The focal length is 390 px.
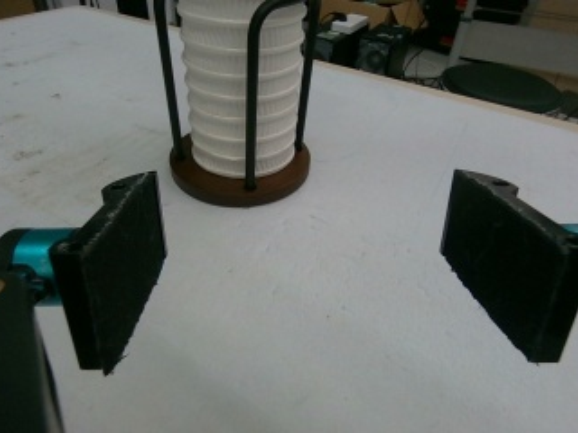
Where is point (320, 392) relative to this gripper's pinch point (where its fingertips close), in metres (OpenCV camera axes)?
(0.010, 0.072, 0.062)

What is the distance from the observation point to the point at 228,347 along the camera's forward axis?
0.617ft

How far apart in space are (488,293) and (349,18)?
1854 mm

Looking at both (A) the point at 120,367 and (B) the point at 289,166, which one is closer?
(A) the point at 120,367

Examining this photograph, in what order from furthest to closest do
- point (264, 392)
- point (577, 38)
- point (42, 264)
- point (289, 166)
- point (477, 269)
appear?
point (577, 38) → point (289, 166) → point (264, 392) → point (477, 269) → point (42, 264)

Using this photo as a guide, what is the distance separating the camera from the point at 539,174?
328 mm

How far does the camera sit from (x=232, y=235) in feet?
0.813

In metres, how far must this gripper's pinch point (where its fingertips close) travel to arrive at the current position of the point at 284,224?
0.147

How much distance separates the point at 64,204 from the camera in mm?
258

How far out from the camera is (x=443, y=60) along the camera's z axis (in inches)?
101.39

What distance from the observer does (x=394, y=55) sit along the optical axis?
173.7 cm

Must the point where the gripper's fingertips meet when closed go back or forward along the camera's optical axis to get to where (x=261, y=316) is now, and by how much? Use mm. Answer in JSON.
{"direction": "forward", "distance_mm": 90}

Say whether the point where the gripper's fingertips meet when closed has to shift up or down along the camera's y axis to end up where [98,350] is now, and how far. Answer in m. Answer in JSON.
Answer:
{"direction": "down", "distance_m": 0.020}

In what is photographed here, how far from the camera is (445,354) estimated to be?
7.66 inches

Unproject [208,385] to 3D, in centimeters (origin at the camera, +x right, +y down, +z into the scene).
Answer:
(-3.6, 7.5, 17.4)

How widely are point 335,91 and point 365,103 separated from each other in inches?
1.62

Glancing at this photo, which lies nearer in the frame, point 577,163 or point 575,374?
point 575,374

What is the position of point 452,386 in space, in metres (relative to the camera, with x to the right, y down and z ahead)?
(0.075, 0.078, 0.182)

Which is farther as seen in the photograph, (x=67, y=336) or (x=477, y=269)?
(x=67, y=336)

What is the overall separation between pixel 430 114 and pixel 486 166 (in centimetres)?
9.6

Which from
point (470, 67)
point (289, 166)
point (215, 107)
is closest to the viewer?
point (215, 107)

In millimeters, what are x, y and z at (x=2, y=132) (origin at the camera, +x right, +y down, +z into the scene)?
(-245, -72, 324)

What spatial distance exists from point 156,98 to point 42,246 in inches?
13.82

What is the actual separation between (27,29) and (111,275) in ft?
2.135

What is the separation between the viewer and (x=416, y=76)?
2208mm

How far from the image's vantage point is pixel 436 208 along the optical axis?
284mm

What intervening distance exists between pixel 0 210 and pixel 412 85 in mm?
419
